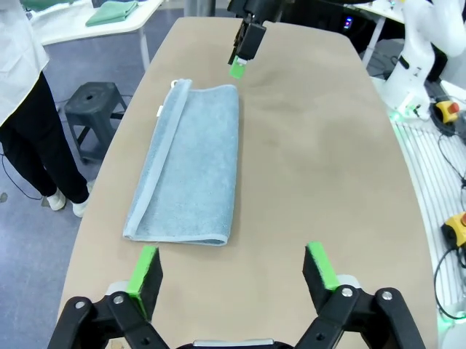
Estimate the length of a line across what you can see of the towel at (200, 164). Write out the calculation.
True span ≈ 15.7 cm
Endpoints: (146, 158), (236, 169)
Apparent span = sqrt((236 - 146)^2 + (169 - 158)^2) = 91 px
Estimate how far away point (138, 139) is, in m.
0.47
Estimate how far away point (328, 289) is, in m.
0.10
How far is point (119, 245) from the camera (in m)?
0.36
